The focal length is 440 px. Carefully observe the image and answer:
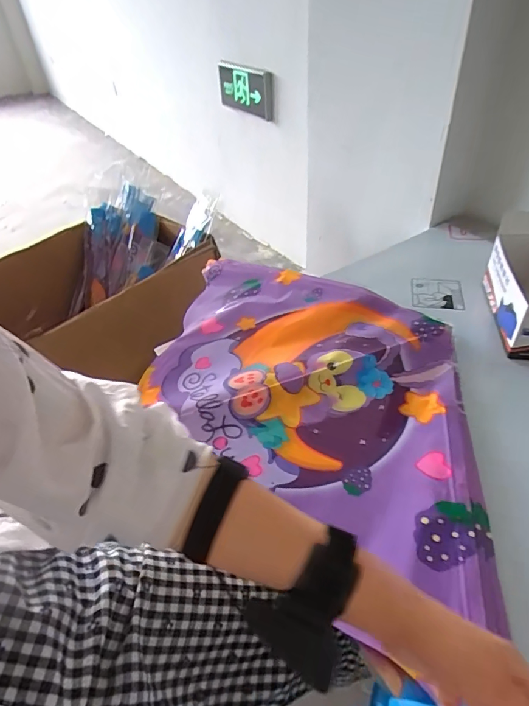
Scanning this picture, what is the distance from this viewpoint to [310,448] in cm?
60.2

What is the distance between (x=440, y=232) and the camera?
987mm

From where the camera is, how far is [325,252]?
1.741 meters

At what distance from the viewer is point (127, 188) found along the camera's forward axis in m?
1.406

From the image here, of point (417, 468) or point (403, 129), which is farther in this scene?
point (403, 129)

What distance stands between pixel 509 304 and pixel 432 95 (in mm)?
427

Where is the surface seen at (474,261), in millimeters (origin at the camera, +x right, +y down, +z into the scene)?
(412, -180, 858)

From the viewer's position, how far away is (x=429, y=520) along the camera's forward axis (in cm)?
49.3

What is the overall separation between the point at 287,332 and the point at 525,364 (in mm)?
384

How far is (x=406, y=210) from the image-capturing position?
4.299 ft

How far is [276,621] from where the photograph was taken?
0.307 m

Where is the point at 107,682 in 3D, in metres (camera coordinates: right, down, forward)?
(-0.133, 0.281, 0.373)

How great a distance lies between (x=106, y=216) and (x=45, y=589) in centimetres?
122.8

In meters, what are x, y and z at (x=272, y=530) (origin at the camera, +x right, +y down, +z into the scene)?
(0.005, 0.128, 0.315)

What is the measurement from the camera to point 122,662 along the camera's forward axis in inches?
14.88

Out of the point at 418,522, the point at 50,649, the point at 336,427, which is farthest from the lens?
the point at 336,427

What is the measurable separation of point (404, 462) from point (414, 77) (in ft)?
2.245

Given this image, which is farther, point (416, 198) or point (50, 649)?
point (416, 198)

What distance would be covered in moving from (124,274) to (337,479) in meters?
1.010

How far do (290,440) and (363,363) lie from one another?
6.91 inches

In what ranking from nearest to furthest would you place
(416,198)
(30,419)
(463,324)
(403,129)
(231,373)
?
(30,419) → (231,373) → (463,324) → (403,129) → (416,198)

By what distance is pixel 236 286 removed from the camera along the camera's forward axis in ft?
3.012

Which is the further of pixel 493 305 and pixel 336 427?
pixel 493 305
